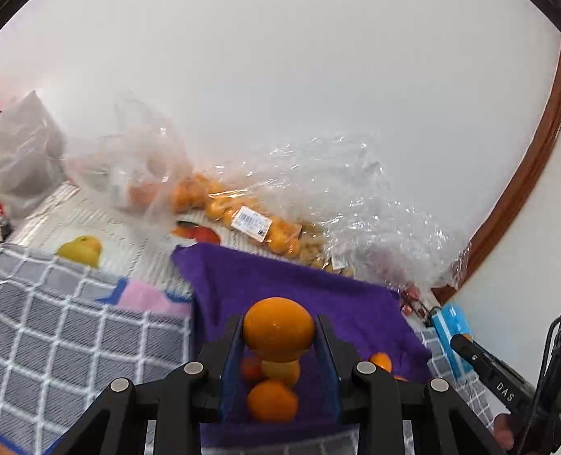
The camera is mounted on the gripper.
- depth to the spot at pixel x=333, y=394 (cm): 6.7
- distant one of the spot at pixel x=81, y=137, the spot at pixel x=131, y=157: spot at pixel x=81, y=137
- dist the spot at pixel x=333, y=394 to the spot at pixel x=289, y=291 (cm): 26.2
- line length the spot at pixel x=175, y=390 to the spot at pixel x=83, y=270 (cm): 22.4
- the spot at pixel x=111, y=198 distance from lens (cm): 26.5
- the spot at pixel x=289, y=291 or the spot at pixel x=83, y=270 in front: spot at pixel x=83, y=270
